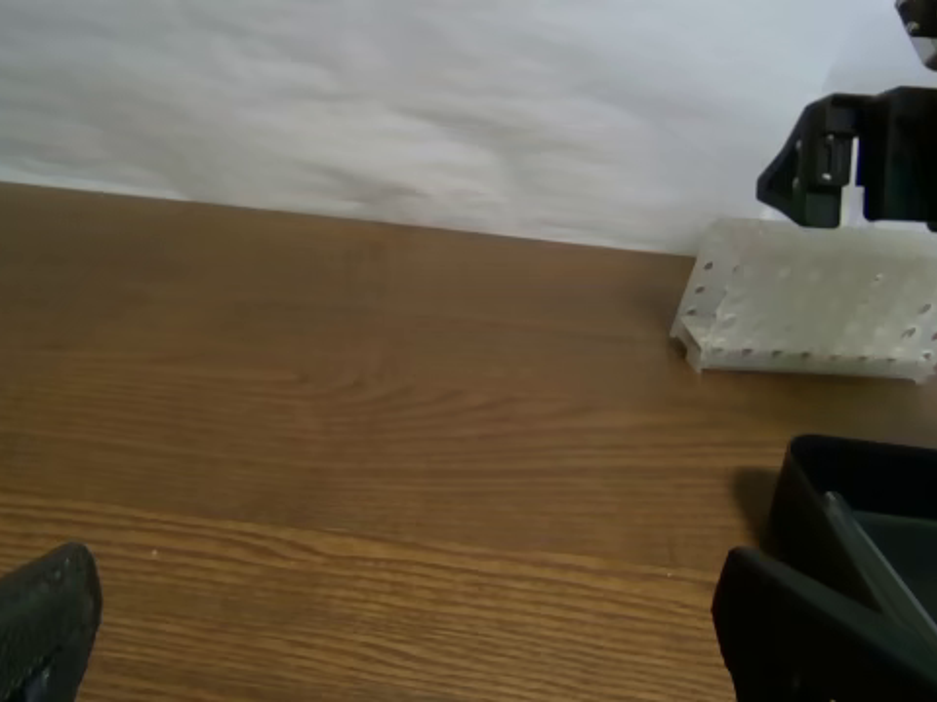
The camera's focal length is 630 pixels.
### how much further does the gripper need to advance to be level with the tray seen at (936, 517)
(Unit: millimeters) Digits only.
195

### Report fingertip-to-white test tube rack seen at (824, 303) range. (Unit: millimeters) Digits only.
438

### Please say whether the tray seen at (936, 517) lies to the right of the robot's hand. Answer yes or no.
yes

